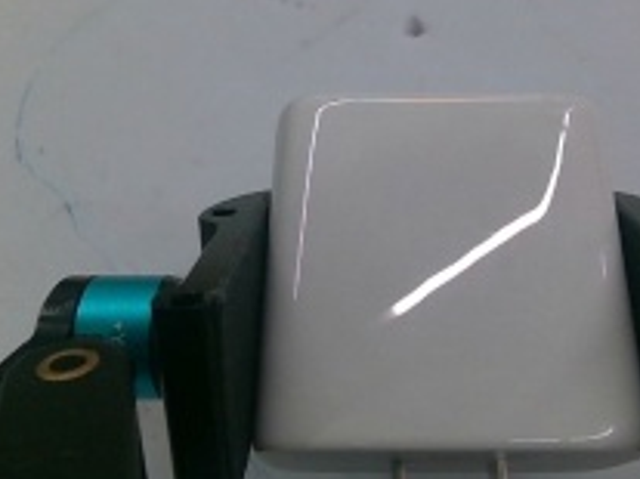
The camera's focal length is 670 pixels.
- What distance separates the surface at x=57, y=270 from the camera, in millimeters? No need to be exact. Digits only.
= 147
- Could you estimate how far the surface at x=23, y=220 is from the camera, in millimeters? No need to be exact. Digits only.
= 153
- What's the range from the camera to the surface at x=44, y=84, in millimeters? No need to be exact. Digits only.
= 169
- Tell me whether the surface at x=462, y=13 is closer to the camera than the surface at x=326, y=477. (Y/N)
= N
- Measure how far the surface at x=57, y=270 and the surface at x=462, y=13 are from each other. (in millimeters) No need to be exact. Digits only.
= 110
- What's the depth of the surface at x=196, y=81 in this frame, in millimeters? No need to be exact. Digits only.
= 163
